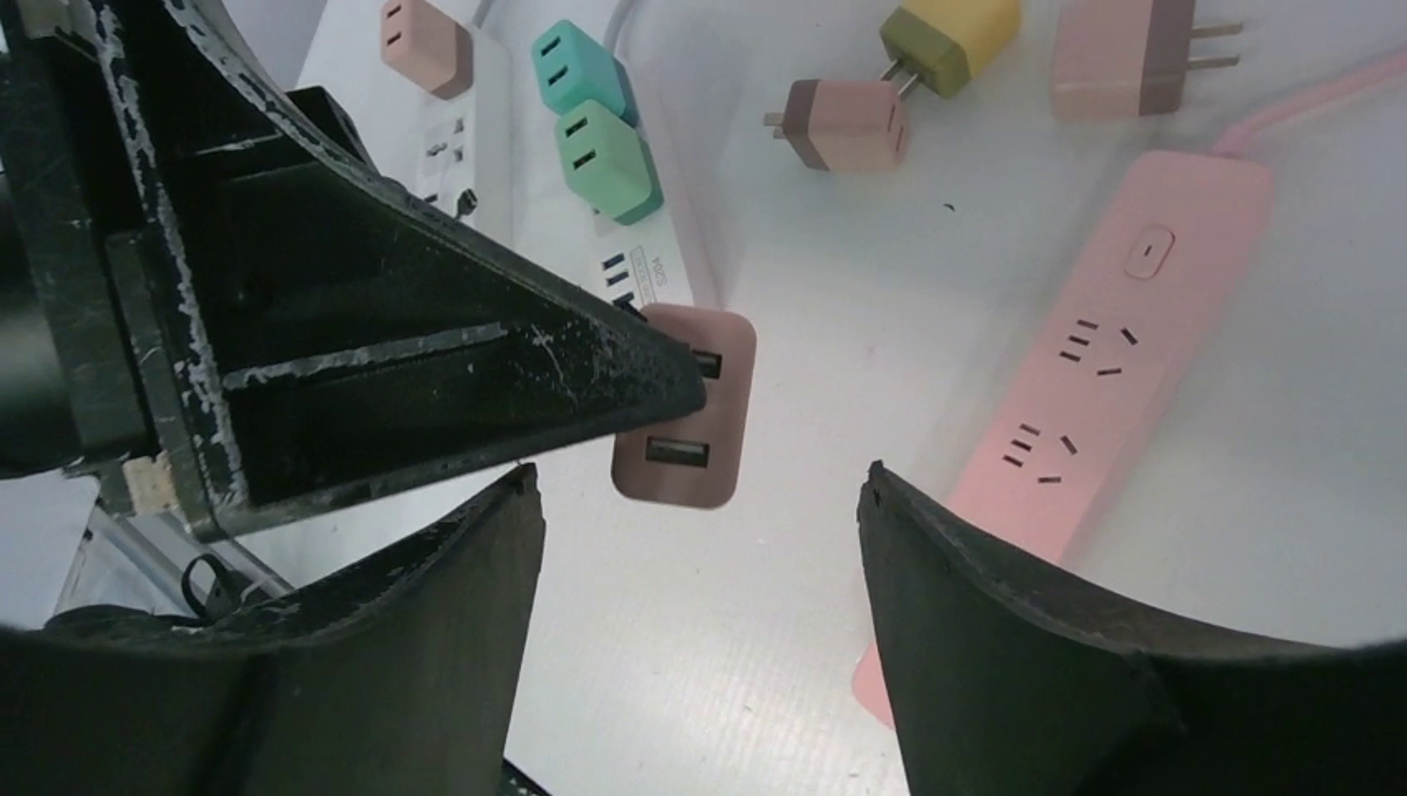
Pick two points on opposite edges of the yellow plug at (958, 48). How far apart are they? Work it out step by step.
Real span ≈ 4.8 cm
Edge pixels: (886, 48), (1001, 48)
Span in the image = 1001 − 886 = 115 px
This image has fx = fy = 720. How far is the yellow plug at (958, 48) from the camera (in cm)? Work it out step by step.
Distance = focal length × real span / span in the image = 720 × 4.8 / 115 = 30.1 cm
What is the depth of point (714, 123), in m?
0.378
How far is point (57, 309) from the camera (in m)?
0.112
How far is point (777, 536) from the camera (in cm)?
32.3
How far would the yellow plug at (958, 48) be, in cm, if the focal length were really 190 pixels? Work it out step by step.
Distance = focal length × real span / span in the image = 190 × 4.8 / 115 = 7.9 cm
